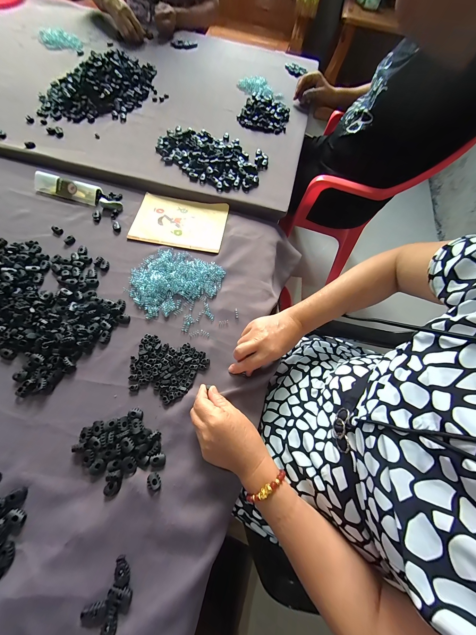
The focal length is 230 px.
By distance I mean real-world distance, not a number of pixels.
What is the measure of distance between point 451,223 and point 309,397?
1516 mm

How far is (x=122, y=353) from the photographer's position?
1.329 ft

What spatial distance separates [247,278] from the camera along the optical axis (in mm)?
486

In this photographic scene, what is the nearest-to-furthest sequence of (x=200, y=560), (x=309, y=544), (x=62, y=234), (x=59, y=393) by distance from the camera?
(x=309, y=544), (x=200, y=560), (x=59, y=393), (x=62, y=234)

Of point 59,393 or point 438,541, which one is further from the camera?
point 59,393

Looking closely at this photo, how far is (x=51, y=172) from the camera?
56.7 centimetres

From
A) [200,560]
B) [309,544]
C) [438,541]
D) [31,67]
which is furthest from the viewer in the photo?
[31,67]

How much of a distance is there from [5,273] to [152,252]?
26.8 cm

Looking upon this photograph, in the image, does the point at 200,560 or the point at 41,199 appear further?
the point at 41,199

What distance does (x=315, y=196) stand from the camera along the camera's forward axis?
2.430 feet

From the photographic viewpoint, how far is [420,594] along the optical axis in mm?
170

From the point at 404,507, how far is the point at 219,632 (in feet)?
2.107

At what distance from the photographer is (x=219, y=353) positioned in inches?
16.33

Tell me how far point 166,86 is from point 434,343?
1032 mm

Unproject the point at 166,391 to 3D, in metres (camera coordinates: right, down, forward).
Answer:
(-0.121, 0.124, 0.380)

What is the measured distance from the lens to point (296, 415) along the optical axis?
36.4 cm

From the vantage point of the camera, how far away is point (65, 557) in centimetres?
29.3

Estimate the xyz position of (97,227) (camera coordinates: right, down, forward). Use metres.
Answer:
(-0.324, -0.209, 0.522)

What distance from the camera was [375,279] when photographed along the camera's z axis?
1.211ft

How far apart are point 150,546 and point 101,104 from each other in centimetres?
104.6

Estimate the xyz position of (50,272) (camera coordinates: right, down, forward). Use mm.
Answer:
(-383, -92, 462)

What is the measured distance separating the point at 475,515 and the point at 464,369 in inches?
4.27

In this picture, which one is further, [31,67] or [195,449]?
[31,67]
